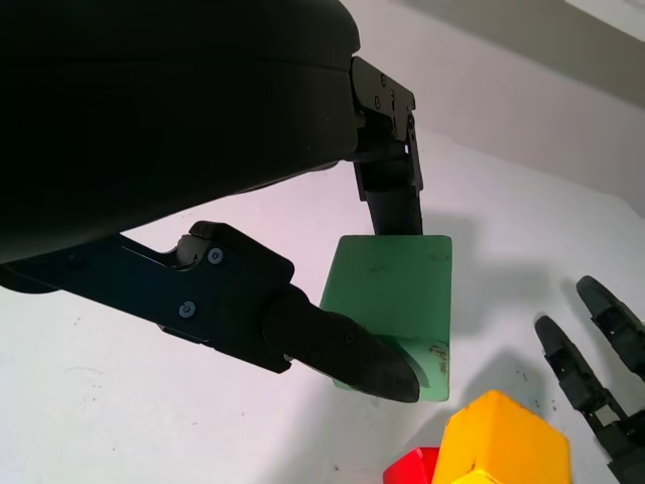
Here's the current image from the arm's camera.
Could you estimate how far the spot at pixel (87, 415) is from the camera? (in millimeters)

228

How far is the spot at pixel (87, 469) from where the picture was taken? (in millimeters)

210

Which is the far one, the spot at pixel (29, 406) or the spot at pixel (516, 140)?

spot at pixel (516, 140)

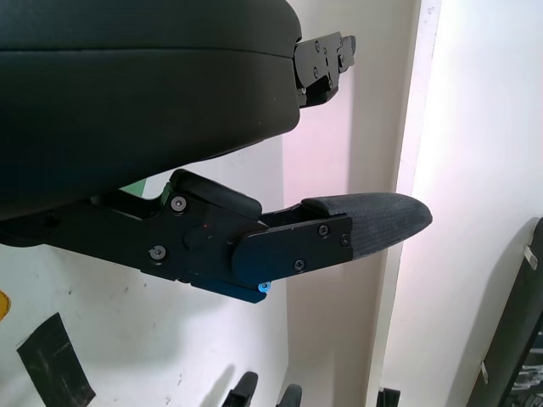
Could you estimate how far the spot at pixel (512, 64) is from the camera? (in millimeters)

455

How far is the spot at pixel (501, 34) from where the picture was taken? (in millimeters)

445

